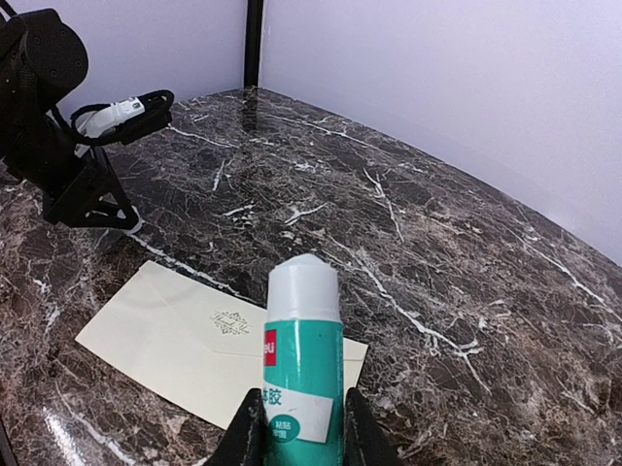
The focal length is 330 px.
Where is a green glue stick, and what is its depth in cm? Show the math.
Pixel: (303, 359)
Endpoints: (263, 360), (344, 360)
Apparent size = 344 - 263 = 81 px
Actual size: about 2.2 cm
Depth = focal length * actual size / apparent size = 330 * 2.2 / 81 = 9.0 cm
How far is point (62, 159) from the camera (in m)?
0.226
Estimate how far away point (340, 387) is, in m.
0.083
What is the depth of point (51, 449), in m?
0.152
